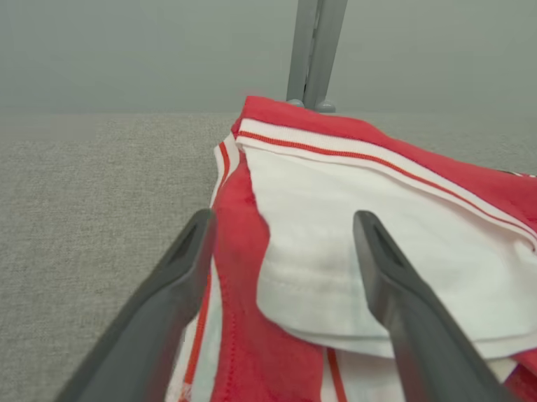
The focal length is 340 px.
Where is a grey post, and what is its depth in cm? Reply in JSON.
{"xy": [317, 31], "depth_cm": 53.7}
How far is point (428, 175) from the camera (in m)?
0.177
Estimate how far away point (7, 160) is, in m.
0.215
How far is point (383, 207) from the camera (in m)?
0.157
